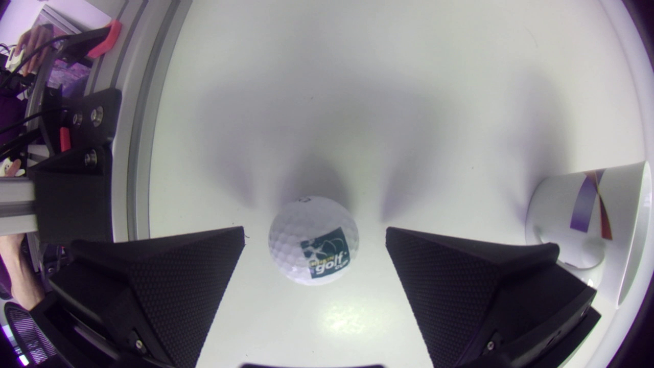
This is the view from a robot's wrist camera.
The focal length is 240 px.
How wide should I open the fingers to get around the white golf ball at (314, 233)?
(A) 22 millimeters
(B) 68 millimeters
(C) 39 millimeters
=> C
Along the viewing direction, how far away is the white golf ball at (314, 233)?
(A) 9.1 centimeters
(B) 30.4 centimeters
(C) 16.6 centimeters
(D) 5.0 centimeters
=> A
